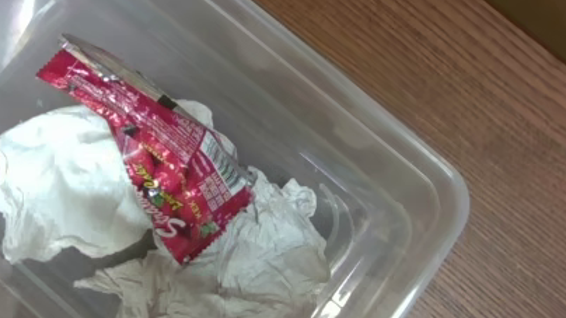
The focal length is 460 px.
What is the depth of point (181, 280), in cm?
26.1
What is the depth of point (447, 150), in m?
0.291
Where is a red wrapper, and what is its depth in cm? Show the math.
Pixel: (188, 178)
Edges: (80, 43), (221, 231)
Size in pixels = √((221 − 80)² + (231 − 43)²) = 235 px
Real size ≈ 12.5 cm
Distance = focal length × real size / size in pixels = 460 × 12.5 / 235 = 24.5 cm
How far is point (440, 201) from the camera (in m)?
0.187
